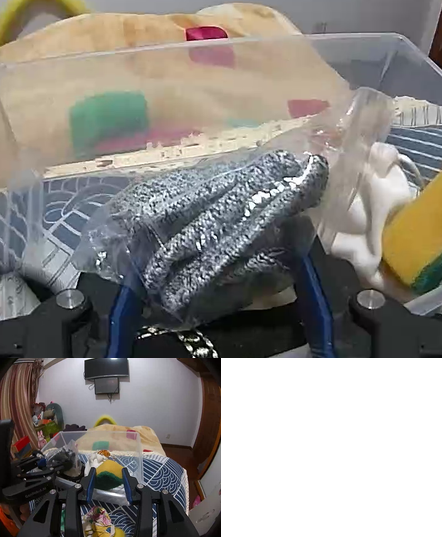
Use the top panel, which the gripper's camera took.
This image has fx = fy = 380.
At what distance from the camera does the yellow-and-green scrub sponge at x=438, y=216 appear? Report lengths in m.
I'd estimate 0.126 metres.
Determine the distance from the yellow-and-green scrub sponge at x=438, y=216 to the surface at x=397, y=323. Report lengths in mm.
Estimated: 72 millimetres.
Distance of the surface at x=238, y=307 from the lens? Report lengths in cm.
9.6 centimetres.
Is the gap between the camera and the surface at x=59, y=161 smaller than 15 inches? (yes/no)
yes
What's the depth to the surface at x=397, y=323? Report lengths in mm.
About 70 millimetres from the camera.
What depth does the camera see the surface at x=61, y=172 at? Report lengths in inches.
Close to 8.4 inches.
